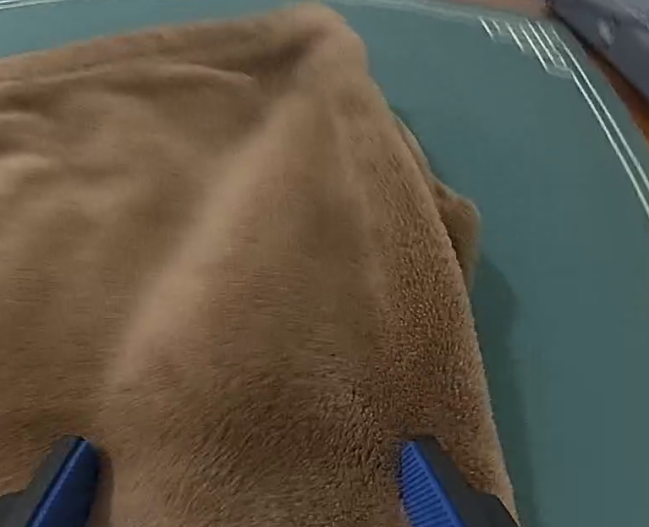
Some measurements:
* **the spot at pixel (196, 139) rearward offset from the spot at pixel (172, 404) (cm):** 8.2
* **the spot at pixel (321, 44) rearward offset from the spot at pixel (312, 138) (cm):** 4.6
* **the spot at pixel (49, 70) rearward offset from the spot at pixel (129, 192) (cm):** 4.5
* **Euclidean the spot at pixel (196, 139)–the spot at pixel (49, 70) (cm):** 9.9
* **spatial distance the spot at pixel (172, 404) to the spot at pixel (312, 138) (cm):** 11.1
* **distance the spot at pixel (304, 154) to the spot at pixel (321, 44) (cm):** 8.4
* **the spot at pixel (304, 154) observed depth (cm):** 18.2
